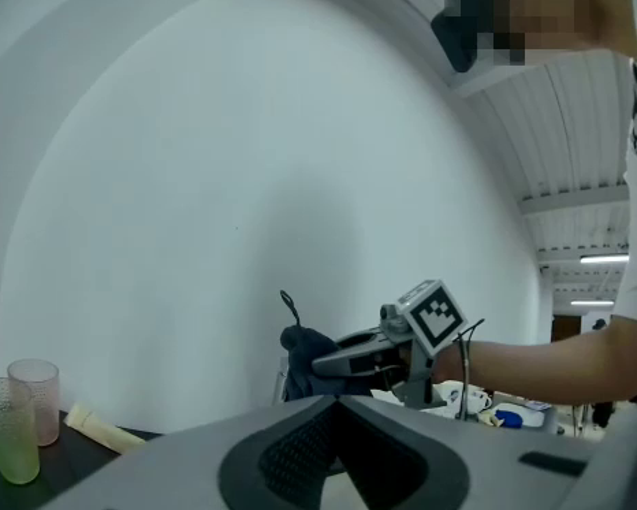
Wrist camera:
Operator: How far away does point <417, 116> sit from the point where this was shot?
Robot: Around 770 mm.
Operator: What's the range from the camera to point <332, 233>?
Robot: Around 462 mm.
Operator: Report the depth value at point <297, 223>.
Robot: Around 424 mm.
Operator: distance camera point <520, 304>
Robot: Around 1319 mm.
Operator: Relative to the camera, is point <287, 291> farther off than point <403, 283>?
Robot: No.
